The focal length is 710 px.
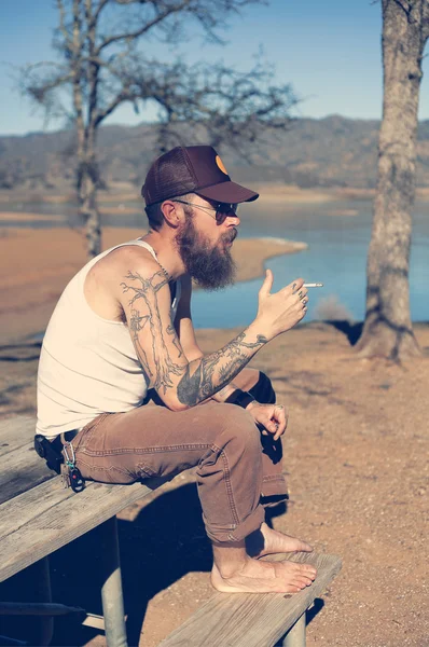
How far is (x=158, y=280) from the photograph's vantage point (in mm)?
2461

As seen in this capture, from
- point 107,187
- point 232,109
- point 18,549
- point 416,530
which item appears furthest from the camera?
point 107,187

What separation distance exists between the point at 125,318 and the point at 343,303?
13388mm

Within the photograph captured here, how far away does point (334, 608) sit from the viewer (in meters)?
3.05

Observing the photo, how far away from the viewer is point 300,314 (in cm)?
250

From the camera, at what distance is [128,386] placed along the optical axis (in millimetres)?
2609

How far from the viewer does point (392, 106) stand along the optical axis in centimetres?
672

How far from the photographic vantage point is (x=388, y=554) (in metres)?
3.40

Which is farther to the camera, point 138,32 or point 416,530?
point 138,32

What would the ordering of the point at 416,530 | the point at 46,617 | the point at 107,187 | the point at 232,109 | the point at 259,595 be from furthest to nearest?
the point at 107,187, the point at 232,109, the point at 416,530, the point at 46,617, the point at 259,595

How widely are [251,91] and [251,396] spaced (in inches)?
340

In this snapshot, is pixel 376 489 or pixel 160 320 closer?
pixel 160 320

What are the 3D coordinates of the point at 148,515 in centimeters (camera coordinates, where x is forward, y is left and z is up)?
(403, 38, -109)

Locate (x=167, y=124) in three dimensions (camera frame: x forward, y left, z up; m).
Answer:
(11.60, 0.77, 3.25)

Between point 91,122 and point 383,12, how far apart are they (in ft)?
22.3

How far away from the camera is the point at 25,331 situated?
44.8 ft

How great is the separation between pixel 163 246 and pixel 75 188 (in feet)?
36.2

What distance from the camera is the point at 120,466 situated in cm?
245

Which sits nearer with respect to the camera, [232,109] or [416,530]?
[416,530]

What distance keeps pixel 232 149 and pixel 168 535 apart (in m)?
9.08

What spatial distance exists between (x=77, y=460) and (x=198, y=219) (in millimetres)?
971

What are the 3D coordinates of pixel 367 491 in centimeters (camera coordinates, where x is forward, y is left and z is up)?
(408, -88, -96)

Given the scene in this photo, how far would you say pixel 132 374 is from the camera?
2617 millimetres
